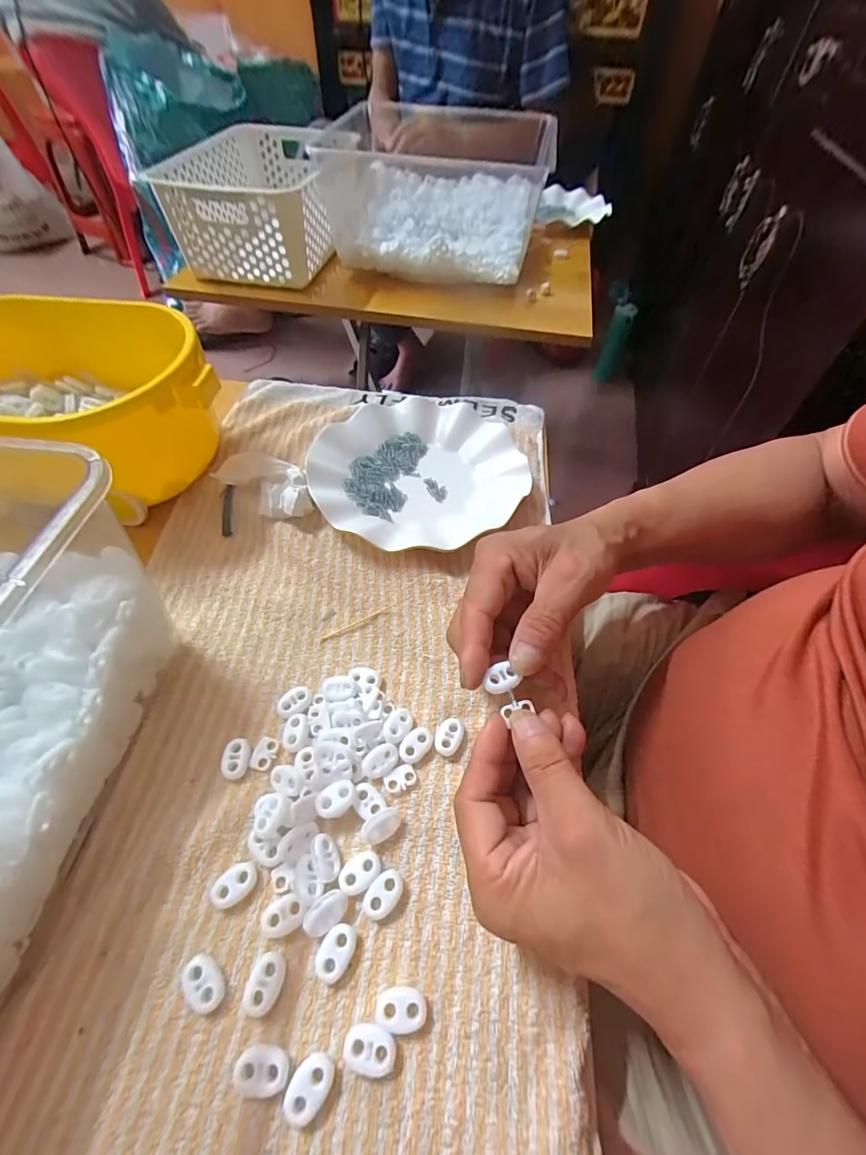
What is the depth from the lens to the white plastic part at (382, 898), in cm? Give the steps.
Edges: (398, 872), (368, 918)
Physical size parallel to the image plane ~ 2.7 cm
Size in pixels = sqrt((398 - 368)**2 + (918 - 872)**2) = 55 px
Focal length ~ 450 px
Distance from the camera = focal length * physical size / size in pixels = 450 * 2.7 / 55 = 22.1 cm
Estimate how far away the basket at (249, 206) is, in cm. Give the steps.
Edges: (140, 177), (317, 177)
Physical size parallel to the image plane ~ 26.0 cm
Size in pixels = 317 - 140 = 177 px
Distance from the camera = focal length * physical size / size in pixels = 450 * 26.0 / 177 = 66.1 cm
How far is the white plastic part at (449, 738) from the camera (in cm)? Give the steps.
Edges: (449, 718), (449, 758)
Physical size parallel to the image plane ~ 2.5 cm
Size in pixels = 758 - 718 = 40 px
Distance from the camera = focal length * physical size / size in pixels = 450 * 2.5 / 40 = 28.1 cm
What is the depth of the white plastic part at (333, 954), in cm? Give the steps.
Edges: (351, 925), (322, 982)
Physical size parallel to the image plane ~ 3.0 cm
Size in pixels = sqrt((351 - 322)**2 + (982 - 925)**2) = 64 px
Distance from the camera = focal length * physical size / size in pixels = 450 * 3.0 / 64 = 21.1 cm
